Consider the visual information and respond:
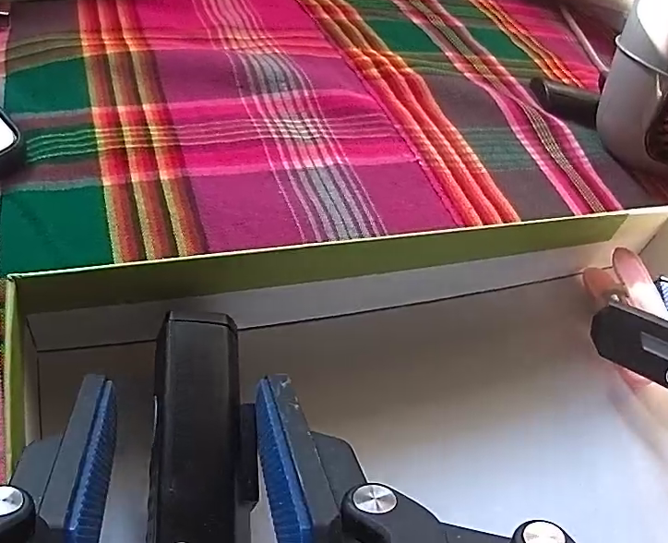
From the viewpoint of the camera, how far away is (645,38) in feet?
0.762

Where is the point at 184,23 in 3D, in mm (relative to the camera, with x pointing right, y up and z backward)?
(-70, 124, -258)

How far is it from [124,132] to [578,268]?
0.181 m

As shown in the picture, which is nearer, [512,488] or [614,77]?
[512,488]

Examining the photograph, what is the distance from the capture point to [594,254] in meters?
0.204

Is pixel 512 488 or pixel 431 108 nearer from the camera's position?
pixel 512 488

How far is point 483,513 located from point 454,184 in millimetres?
131

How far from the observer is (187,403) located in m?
0.117

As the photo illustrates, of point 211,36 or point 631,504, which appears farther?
point 211,36

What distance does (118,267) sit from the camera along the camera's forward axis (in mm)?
124

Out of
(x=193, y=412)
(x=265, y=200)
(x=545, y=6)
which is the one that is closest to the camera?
(x=193, y=412)

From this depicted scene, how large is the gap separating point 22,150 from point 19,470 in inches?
5.33

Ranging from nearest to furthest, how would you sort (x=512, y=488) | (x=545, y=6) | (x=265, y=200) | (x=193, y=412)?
(x=193, y=412) → (x=512, y=488) → (x=265, y=200) → (x=545, y=6)

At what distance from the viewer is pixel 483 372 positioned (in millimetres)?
176

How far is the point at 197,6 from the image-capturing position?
274 mm

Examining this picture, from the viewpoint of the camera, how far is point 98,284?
0.126 meters

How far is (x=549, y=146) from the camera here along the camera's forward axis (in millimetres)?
274

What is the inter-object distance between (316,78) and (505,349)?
0.471 ft

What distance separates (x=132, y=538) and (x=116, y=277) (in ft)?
0.209

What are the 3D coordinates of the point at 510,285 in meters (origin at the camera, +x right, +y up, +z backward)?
(0.064, -0.005, -0.197)

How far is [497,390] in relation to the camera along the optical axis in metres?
0.174

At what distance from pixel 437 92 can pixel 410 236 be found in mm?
145

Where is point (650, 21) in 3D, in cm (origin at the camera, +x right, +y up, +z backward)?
(16.2, 11.3, -22.7)
